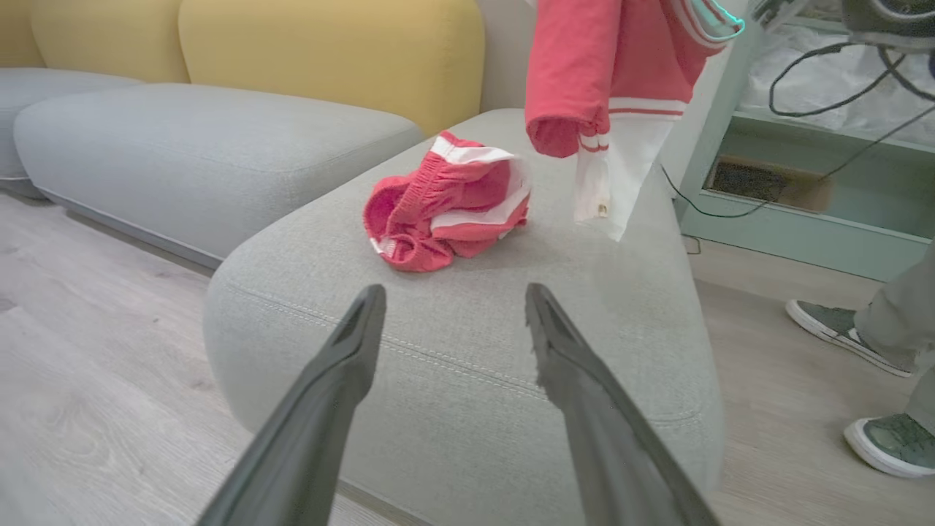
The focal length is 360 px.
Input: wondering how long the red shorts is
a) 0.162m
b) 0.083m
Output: a
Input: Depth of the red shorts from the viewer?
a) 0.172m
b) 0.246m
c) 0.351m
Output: c
